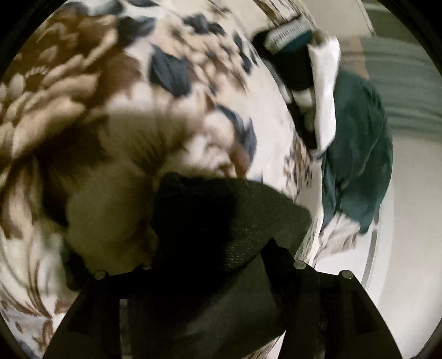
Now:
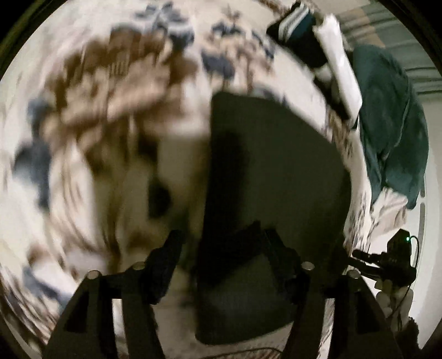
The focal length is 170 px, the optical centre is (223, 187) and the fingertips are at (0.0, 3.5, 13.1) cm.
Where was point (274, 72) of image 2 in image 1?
[246, 89]
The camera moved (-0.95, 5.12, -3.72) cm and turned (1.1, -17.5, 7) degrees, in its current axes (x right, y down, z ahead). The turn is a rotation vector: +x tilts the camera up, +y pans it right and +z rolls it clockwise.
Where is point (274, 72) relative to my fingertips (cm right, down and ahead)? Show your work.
In image 1: (246, 89)
Lens distortion: too large to triangulate
Depth by eye ≈ 20.0 cm
Right of the camera ≈ 7.4 cm
Down from the camera ≈ -16.9 cm
Offset = (right, down, depth) − fingertips = (7.4, -16.9, 20.0) − (0.0, 3.5, 13.1) = (7.4, -20.4, 6.9) cm
Between the fingers? no
